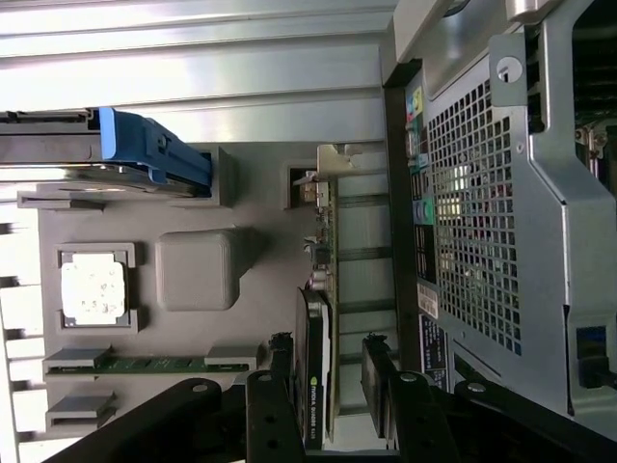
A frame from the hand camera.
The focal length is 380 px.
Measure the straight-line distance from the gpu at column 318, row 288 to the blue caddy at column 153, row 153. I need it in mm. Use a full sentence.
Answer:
The direct distance between the gpu at column 318, row 288 and the blue caddy at column 153, row 153 works out to 113mm.
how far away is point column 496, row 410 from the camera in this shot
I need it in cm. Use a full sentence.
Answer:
The z-distance from the camera to point column 496, row 410 is 9.0cm.
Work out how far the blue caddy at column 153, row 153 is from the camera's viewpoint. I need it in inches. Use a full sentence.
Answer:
The estimated depth of the blue caddy at column 153, row 153 from the camera is 5.5in.
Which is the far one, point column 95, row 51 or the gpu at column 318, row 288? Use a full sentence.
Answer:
For point column 95, row 51 versus the gpu at column 318, row 288, the deeper object is point column 95, row 51.
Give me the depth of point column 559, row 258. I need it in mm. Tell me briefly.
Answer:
Point column 559, row 258 sits 118mm from the camera.
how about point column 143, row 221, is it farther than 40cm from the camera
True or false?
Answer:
False
